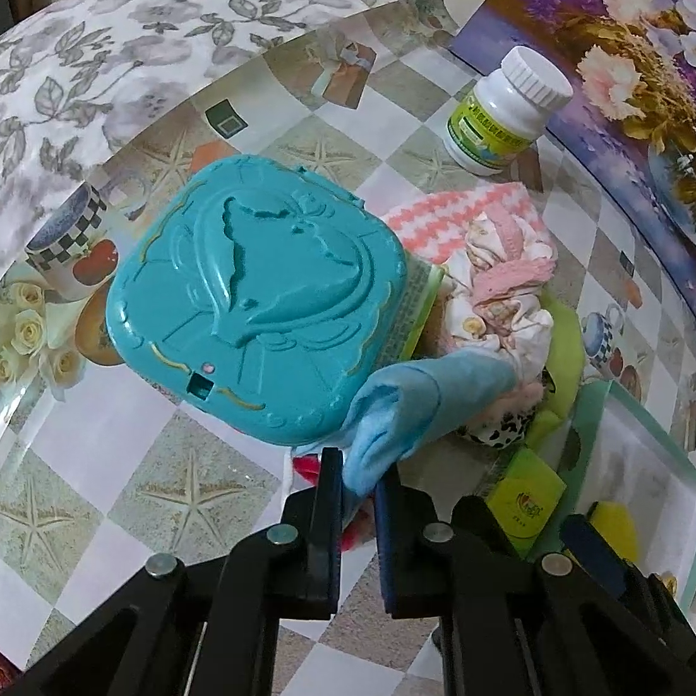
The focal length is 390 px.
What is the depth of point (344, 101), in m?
0.241
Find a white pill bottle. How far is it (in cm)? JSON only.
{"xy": [506, 112], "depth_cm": 20.2}
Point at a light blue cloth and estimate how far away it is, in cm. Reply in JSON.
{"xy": [408, 405], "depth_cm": 9.8}
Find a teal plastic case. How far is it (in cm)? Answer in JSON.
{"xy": [257, 300], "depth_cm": 10.1}
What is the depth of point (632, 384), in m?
0.280
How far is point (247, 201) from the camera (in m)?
0.105
